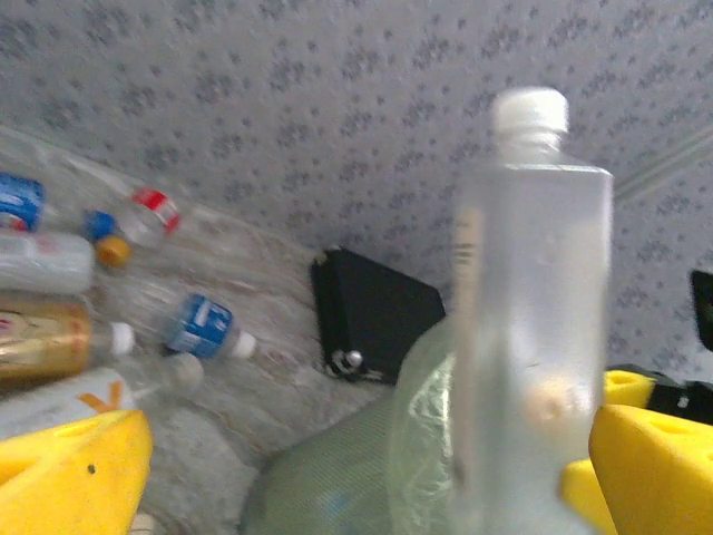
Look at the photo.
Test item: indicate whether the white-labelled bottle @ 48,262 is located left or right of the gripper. My answer: left.
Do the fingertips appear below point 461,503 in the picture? No.
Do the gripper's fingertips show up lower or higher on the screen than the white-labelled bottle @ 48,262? The gripper's fingertips are lower in the image.
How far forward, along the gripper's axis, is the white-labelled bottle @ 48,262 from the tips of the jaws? 0.273 m or so.
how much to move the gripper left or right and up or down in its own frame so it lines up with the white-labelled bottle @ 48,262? It's 0.280 m to the left and 0.088 m down in the gripper's frame.
